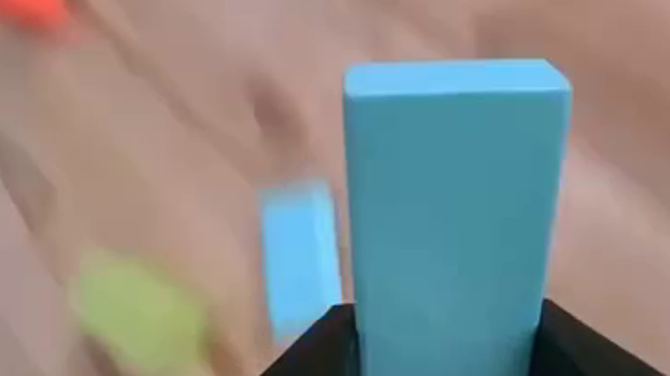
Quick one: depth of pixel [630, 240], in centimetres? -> 19.8 cm.
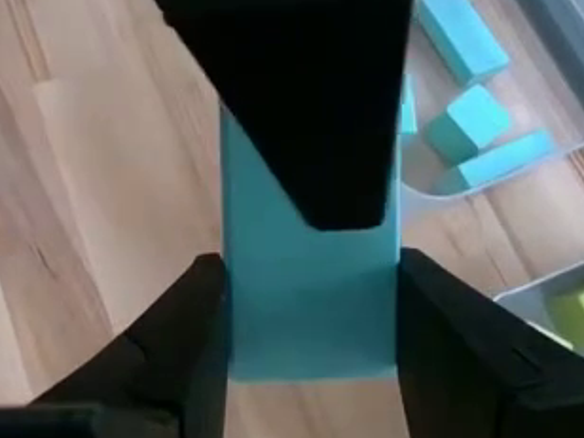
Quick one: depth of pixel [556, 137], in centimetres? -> 39.2 cm.
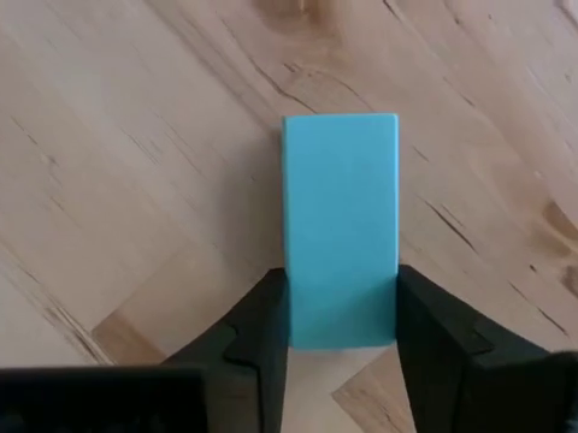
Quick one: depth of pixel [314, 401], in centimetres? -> 12.0 cm.
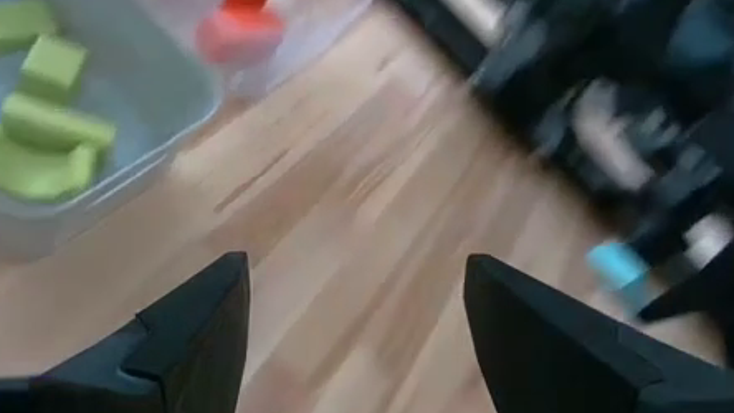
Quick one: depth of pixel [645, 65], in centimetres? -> 51.6 cm.
